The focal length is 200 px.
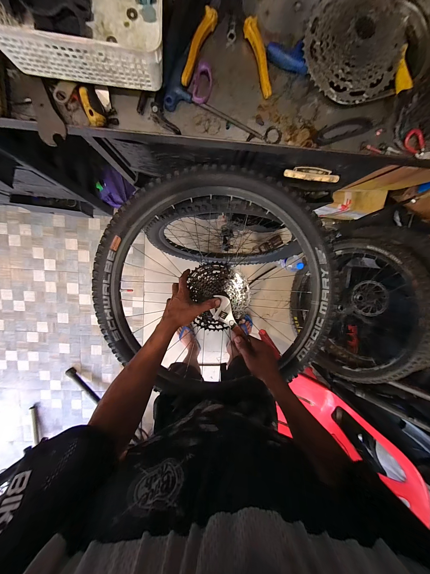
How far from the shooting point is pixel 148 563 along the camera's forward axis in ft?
0.532

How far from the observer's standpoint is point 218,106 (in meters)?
0.391

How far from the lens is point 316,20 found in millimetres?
350

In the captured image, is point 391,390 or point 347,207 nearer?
point 347,207

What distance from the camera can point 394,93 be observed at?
0.379 m

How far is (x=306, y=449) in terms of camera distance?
38.1 cm

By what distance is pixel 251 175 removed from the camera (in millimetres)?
516

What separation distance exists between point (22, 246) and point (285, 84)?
1.502 metres

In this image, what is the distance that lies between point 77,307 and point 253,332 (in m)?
1.133

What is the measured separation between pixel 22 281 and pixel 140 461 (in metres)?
1.455

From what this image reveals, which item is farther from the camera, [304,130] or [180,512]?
[304,130]

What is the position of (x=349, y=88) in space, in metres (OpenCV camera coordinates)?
(0.241, -0.355, 0.367)

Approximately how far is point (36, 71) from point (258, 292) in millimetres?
1203

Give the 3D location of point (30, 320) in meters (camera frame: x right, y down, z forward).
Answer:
(-1.141, 0.204, 1.266)

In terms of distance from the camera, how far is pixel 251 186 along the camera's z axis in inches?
20.82

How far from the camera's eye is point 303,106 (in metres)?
0.397

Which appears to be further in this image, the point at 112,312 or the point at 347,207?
the point at 347,207

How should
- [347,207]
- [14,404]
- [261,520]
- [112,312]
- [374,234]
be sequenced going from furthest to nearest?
[14,404]
[374,234]
[347,207]
[112,312]
[261,520]

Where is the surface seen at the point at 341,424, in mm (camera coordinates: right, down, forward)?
(698, 758, 1130)

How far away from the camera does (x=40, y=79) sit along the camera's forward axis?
34.9 centimetres

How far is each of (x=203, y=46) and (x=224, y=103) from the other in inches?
3.82

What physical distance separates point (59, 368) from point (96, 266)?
3.827ft

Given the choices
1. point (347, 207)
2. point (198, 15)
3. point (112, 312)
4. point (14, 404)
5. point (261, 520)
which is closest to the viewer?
point (261, 520)
